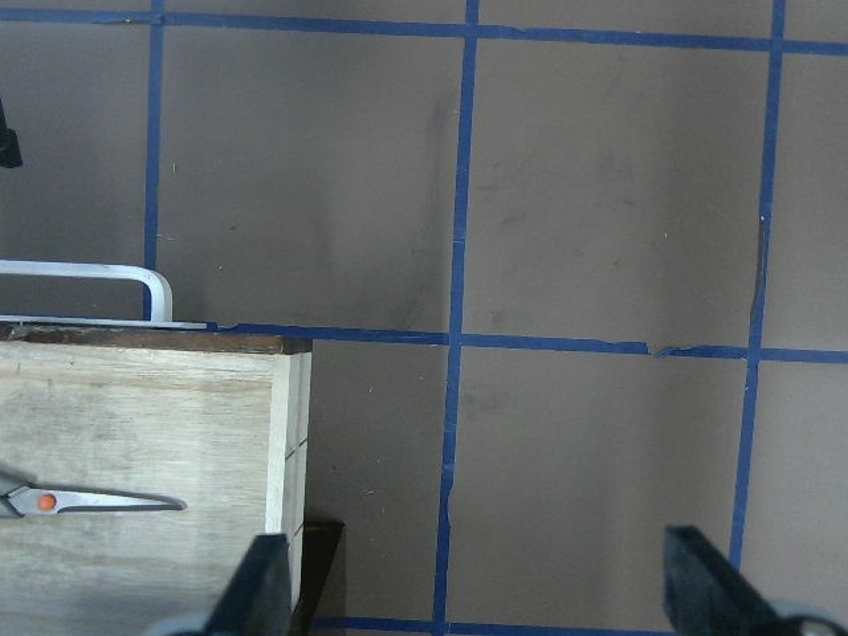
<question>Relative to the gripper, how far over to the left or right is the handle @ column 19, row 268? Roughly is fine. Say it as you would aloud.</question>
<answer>left by twenty-four centimetres</answer>
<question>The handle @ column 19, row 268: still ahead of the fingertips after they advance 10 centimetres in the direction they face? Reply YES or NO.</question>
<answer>YES</answer>
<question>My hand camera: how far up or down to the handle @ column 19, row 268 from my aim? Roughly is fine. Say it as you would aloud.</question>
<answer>up by seven centimetres</answer>
